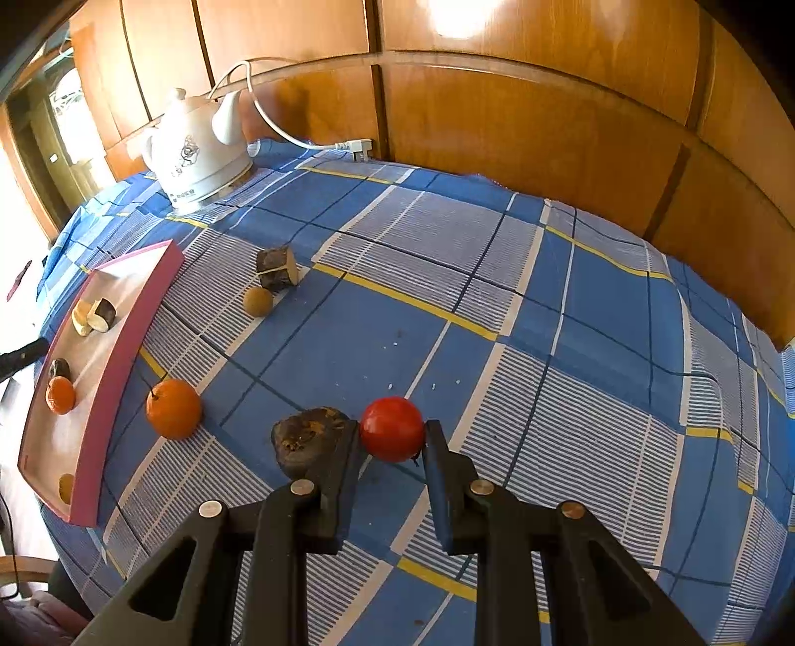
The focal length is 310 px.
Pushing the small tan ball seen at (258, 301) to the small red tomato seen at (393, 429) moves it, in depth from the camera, closer
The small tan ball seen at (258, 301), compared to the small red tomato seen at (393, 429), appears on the left side in the image.
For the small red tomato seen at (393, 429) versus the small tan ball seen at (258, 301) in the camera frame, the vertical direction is down.
